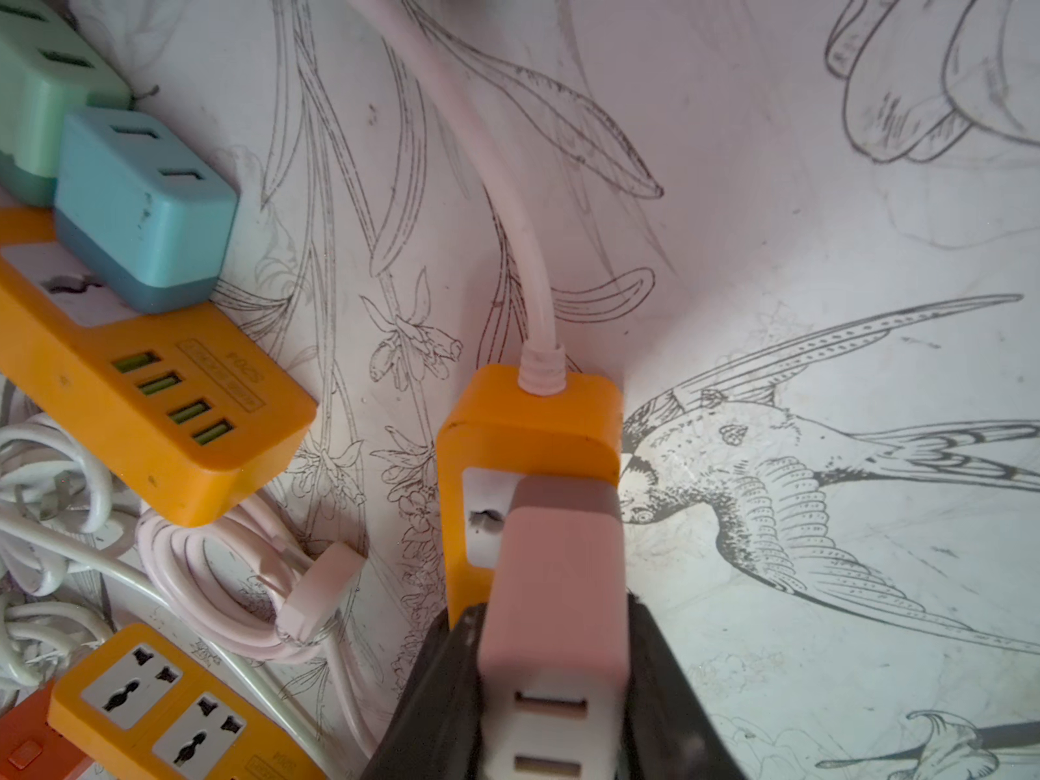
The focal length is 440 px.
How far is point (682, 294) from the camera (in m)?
0.12
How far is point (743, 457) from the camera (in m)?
0.14
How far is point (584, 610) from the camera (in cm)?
7.6
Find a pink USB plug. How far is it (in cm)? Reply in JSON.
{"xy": [552, 656], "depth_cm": 7.1}
